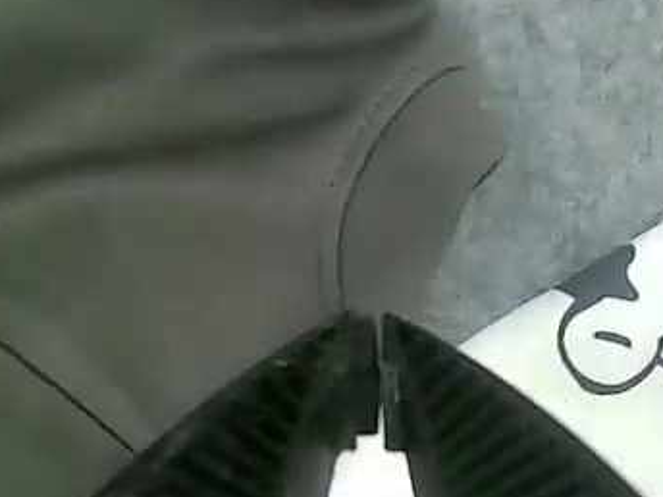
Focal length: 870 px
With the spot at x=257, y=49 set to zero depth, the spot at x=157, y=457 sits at -8.2 cm.
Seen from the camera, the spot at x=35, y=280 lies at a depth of 19.7 cm.
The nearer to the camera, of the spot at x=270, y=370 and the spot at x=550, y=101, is the spot at x=270, y=370.
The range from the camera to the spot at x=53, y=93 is 18.5 cm.
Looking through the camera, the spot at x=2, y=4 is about 18.3 cm away.
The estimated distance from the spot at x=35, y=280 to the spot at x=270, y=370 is 9.5 cm.
